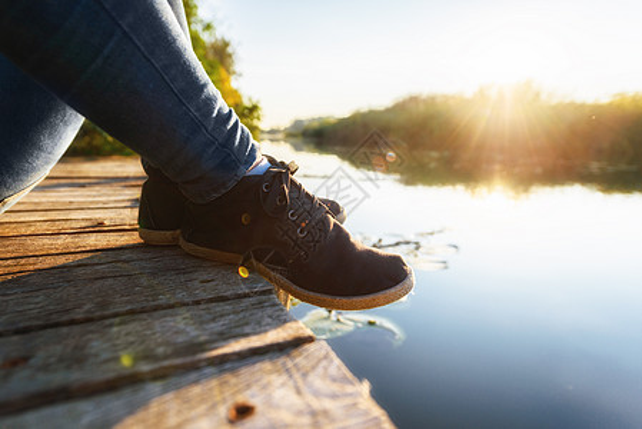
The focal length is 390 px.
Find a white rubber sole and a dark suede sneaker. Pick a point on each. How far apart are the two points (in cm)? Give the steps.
White rubber sole: at (310, 295), depth ≈ 41.7 cm
Dark suede sneaker: at (292, 245), depth ≈ 42.4 cm
Offset in the image plane ≈ 5.7 cm
Depth offset = 42.4 - 41.7 = 0.7 cm
Distance = √(offset in the image plane² + depth offset²) = √(5.7² + 0.7²) = 5.7 cm
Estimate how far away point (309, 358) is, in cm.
28.7
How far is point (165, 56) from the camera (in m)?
0.318
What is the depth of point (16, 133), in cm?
40.6
